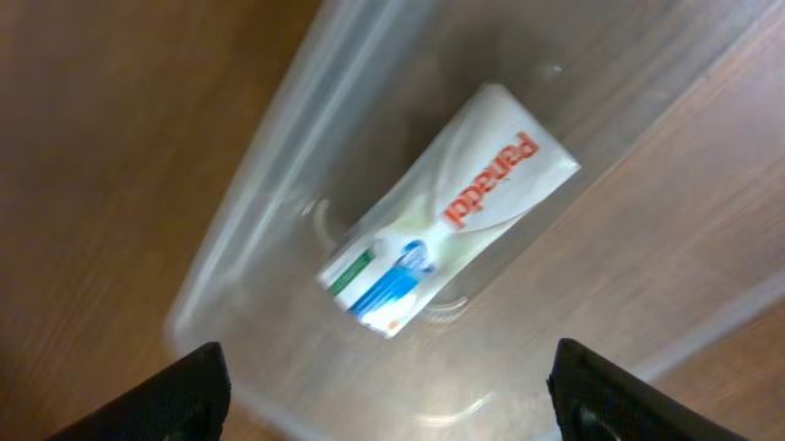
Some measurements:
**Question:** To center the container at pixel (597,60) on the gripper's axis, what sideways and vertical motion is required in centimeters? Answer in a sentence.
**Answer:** Slide 8.7 cm to the right and 6.0 cm up.

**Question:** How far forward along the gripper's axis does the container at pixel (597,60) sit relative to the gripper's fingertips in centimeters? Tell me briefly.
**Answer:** Roughly 10.9 cm ahead of the tips.

